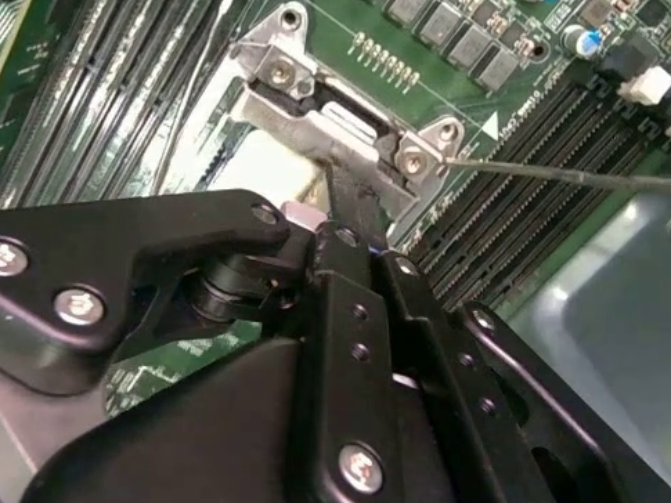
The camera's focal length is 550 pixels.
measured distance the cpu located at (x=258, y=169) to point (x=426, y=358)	85 mm.
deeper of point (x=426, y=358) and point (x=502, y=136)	Point (x=502, y=136).
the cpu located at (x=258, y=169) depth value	159 mm.
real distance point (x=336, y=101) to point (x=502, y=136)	52 mm.
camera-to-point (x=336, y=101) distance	156 mm.
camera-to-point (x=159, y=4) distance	142 mm.
